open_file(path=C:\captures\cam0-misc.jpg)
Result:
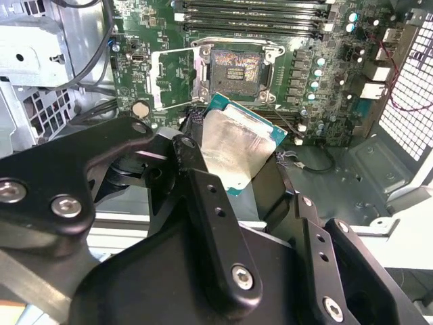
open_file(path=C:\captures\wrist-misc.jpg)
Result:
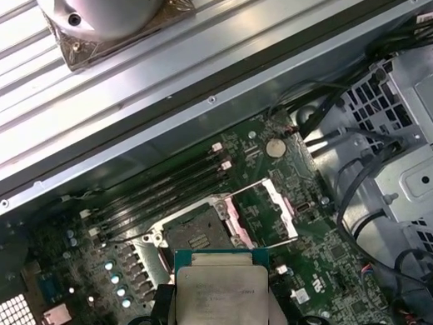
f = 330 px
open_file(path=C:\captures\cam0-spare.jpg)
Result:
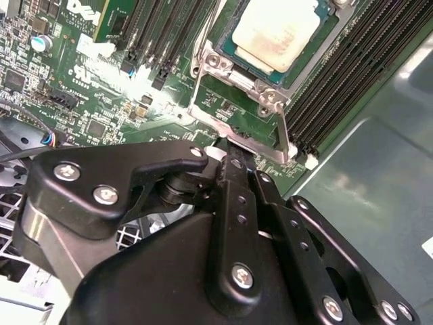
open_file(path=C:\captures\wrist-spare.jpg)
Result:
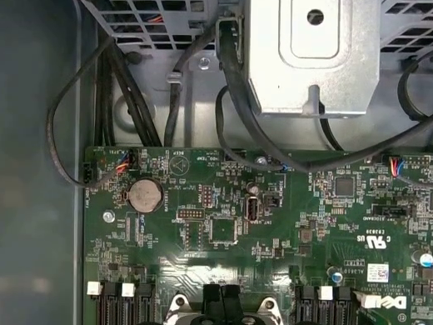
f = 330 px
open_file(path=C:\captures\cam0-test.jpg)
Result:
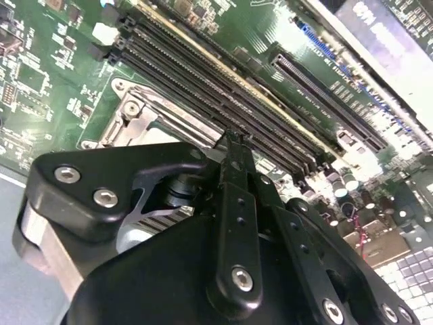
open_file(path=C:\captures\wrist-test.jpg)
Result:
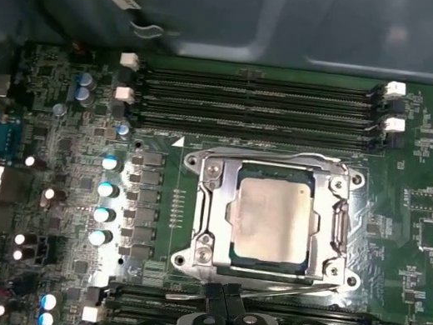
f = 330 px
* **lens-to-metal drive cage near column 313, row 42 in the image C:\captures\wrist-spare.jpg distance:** 12.4 centimeters
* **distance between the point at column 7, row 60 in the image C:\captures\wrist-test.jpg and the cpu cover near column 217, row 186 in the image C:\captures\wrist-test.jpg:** 14.1 centimeters
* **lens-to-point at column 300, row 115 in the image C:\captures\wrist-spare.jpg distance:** 12.9 centimeters
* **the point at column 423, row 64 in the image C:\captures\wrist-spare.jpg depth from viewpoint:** 22.3 centimeters
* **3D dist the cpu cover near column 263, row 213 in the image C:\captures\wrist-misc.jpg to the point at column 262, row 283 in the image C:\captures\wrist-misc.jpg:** 18.8 centimeters
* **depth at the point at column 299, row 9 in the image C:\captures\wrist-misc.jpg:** 38.1 centimeters
